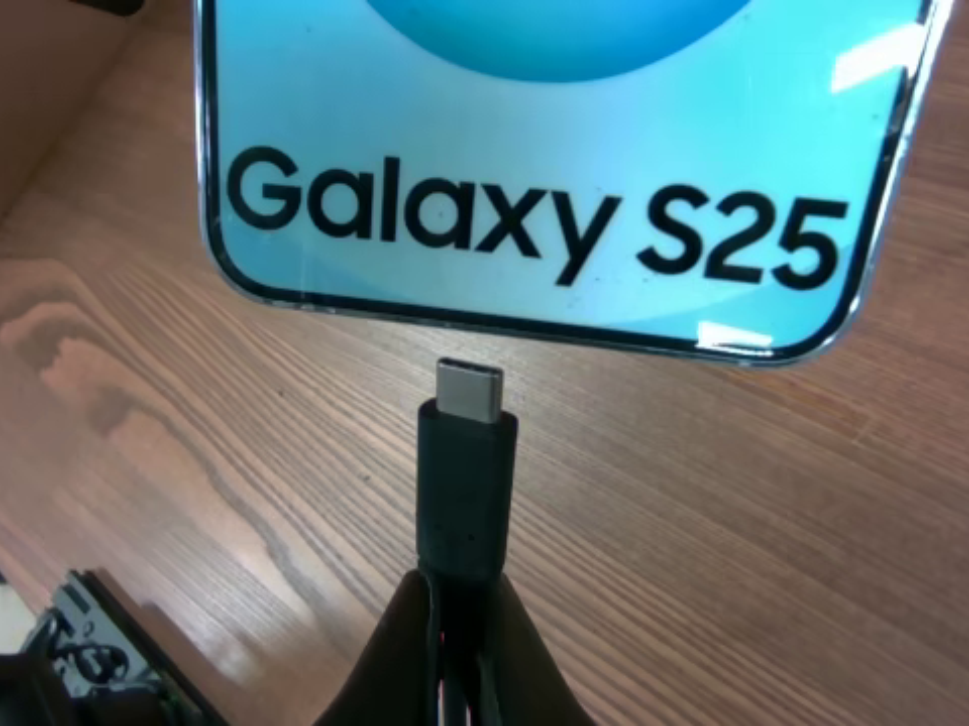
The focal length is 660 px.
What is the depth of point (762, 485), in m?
0.36
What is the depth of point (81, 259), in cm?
64.8
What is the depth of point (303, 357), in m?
0.50
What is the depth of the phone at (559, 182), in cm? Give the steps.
Actual size ≈ 6.9 cm
Edge pixels: (200, 182), (895, 182)
Size in pixels = 895 - 200 = 695 px
Distance from the camera = focal length * actual size / size in pixels = 660 * 6.9 / 695 = 6.6 cm
